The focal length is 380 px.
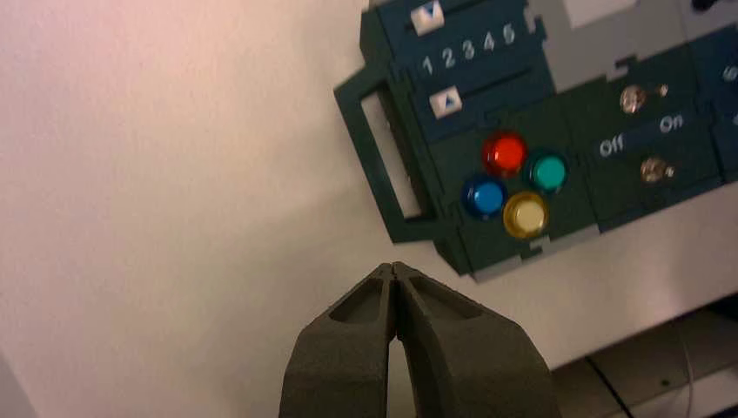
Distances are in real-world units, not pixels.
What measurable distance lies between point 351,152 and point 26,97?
28.9 cm

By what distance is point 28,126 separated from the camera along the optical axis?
331 mm

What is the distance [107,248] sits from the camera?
347mm

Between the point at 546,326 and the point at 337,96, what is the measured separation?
0.302 m

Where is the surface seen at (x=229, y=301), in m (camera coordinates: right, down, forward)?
(-0.131, 0.087, 0.358)

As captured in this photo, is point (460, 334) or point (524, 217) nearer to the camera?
point (460, 334)

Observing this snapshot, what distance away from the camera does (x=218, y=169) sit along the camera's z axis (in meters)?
0.342

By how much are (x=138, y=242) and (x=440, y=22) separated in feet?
1.045

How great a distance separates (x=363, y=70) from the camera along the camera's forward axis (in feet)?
0.834

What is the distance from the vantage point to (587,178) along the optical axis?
0.270m

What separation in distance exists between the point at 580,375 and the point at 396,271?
0.527m

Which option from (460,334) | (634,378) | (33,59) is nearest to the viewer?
(460,334)

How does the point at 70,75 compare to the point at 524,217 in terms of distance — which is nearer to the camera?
the point at 524,217

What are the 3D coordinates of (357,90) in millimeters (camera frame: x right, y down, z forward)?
(-7, -82, 255)

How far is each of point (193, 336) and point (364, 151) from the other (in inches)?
9.91

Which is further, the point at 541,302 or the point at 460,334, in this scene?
the point at 541,302

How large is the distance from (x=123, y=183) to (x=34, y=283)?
0.129 meters

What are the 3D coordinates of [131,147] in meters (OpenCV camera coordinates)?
(-0.212, -0.057, 0.337)

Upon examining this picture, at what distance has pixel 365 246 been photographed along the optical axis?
1.170ft

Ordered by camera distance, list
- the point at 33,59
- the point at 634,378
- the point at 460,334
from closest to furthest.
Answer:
1. the point at 460,334
2. the point at 33,59
3. the point at 634,378

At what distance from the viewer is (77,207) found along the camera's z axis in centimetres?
34.1

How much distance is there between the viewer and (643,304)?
1.235ft

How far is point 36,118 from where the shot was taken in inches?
13.01
